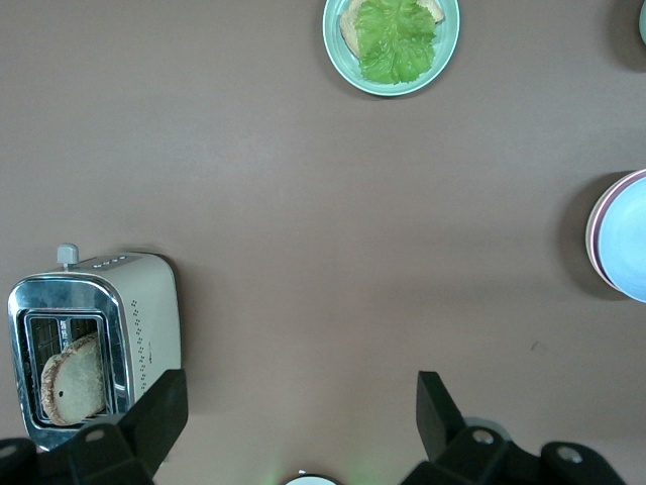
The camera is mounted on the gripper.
Operator: Between the spot at pixel (85, 343) and the spot at pixel (435, 209), what's closest to the camera?
Robot: the spot at pixel (85, 343)
Operator: Guess how far the blue plate at (631, 237) is from the lens. Measure in m. A rough figure will do.
Robot: 0.60 meters
Operator: What depth does the camera see the spot at pixel (548, 400) at in m? A rough figure will do.
Robot: 0.67 meters
